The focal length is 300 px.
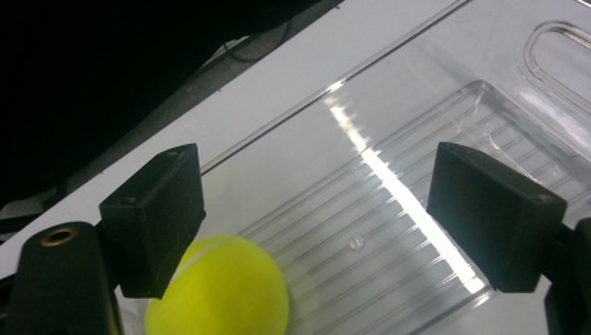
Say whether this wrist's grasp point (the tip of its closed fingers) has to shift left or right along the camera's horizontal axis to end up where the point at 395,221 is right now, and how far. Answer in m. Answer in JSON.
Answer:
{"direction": "right", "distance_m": 0.050}

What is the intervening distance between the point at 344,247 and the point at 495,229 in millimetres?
110

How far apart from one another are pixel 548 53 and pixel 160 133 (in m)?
0.291

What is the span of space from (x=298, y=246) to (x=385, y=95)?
0.119 metres

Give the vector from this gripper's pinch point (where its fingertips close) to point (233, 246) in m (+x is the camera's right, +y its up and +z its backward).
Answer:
(-0.043, -0.035, -0.056)

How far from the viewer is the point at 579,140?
0.161m

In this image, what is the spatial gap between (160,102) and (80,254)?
132.0cm

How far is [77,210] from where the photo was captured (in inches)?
10.16

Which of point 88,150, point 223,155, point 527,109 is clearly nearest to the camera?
point 527,109

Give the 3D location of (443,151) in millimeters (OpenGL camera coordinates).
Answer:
(46, 5, -93)

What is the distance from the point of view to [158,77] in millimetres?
1156

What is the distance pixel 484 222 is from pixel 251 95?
21.1cm

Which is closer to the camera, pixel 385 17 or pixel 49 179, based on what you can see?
pixel 385 17

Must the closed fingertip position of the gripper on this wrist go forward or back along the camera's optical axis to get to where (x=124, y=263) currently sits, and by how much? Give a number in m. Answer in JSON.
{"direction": "back", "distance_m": 0.043}

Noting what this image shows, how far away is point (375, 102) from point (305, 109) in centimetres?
5.1

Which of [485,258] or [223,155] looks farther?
[223,155]

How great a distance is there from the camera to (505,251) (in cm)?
7.2

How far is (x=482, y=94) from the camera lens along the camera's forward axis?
189mm

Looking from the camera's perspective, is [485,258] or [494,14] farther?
[494,14]

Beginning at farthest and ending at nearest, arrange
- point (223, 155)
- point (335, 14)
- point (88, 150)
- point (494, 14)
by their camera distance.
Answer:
point (88, 150), point (335, 14), point (223, 155), point (494, 14)

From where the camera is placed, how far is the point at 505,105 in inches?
7.15

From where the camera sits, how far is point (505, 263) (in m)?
0.072

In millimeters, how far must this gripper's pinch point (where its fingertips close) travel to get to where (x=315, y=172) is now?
92

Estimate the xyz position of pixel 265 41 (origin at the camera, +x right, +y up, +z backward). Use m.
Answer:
(-0.126, 0.560, -1.331)

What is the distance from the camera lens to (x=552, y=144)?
0.543ft

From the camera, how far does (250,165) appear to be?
8.76 inches

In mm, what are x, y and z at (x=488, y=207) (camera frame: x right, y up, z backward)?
(50, -10, -77)
